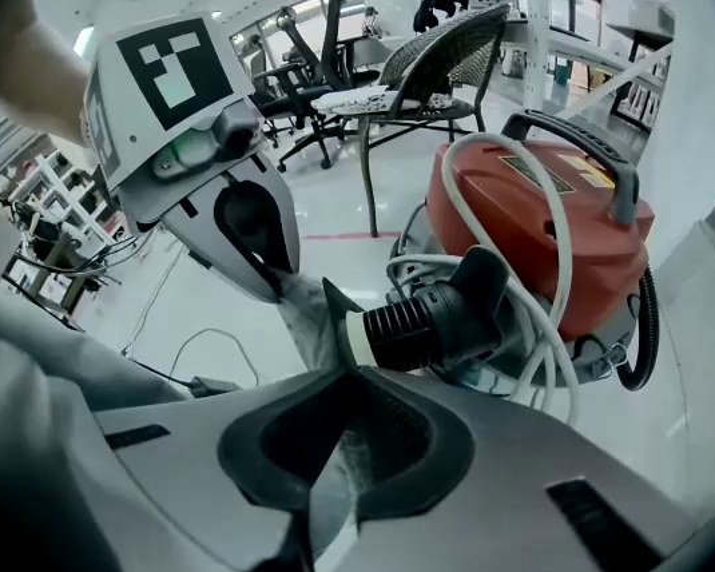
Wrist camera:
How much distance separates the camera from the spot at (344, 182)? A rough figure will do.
Estimated at 961 millimeters.
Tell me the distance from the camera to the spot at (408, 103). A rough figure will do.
The camera is 339 millimeters from the spot at (408, 103).
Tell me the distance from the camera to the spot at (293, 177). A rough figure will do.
It's about 1129 millimeters away.
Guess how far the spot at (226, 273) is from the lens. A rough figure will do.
Its depth is about 128 millimeters.
